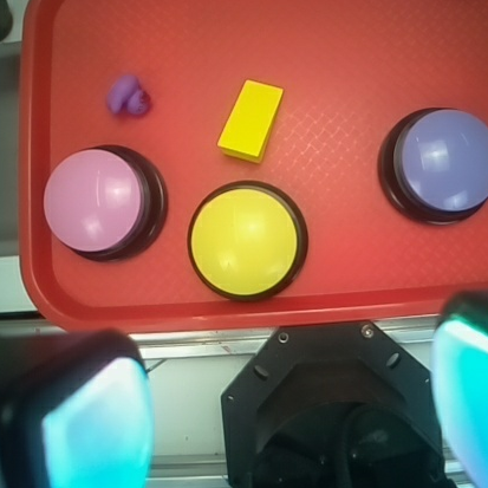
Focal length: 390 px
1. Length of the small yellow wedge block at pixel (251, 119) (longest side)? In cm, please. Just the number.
6.1
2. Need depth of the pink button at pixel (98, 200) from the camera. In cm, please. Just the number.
27.1
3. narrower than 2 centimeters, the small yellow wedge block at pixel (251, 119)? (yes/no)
No.
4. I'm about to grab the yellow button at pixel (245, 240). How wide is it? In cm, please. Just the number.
8.0
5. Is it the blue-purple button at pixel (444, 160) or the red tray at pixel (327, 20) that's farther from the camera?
red tray
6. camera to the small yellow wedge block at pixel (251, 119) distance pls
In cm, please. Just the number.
28.8
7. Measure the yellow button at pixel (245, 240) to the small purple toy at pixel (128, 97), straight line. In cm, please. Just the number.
15.2
